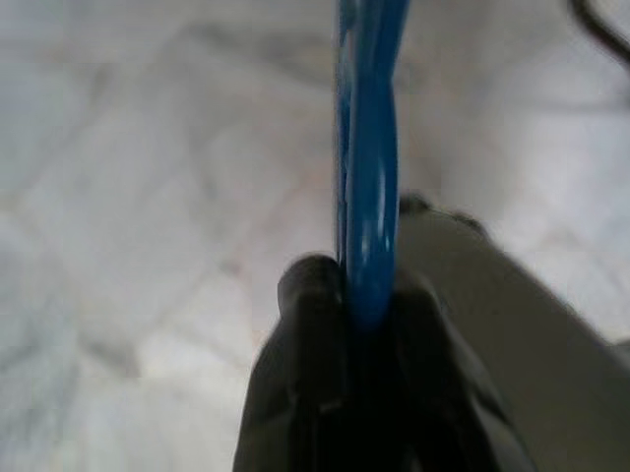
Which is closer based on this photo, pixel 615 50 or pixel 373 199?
pixel 373 199

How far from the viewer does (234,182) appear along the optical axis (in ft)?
2.02

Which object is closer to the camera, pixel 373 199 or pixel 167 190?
pixel 373 199

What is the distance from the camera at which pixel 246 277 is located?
2.064 ft

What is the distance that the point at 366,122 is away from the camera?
2.54 inches

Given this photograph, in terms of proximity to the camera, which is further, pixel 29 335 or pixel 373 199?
pixel 29 335

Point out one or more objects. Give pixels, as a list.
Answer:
- blue hanger (369, 147)

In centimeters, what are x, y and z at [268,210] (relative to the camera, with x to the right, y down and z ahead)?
(-7.7, -3.9, 61.9)

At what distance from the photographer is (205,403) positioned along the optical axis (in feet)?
2.13

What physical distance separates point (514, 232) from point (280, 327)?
24.17 inches

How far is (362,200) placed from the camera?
0.06 meters

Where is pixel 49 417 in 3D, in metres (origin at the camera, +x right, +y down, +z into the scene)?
(-0.446, 0.301, 0.663)

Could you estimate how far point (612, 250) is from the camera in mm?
601

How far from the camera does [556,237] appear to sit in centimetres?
60.1

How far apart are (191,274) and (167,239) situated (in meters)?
0.07

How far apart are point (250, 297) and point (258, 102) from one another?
0.30m

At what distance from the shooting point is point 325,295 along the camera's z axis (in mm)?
70

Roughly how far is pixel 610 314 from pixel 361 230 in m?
0.71
